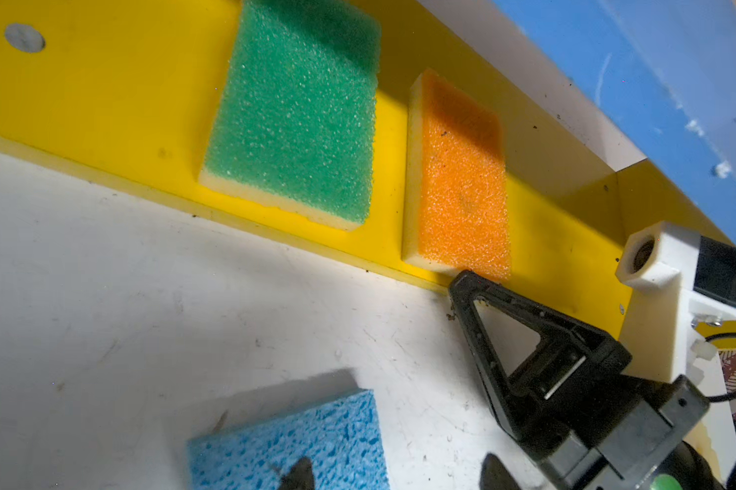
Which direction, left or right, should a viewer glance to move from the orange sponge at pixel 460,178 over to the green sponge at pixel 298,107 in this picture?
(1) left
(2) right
(1) left
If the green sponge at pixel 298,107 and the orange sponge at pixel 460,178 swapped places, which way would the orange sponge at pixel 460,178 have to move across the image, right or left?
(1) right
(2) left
(2) left
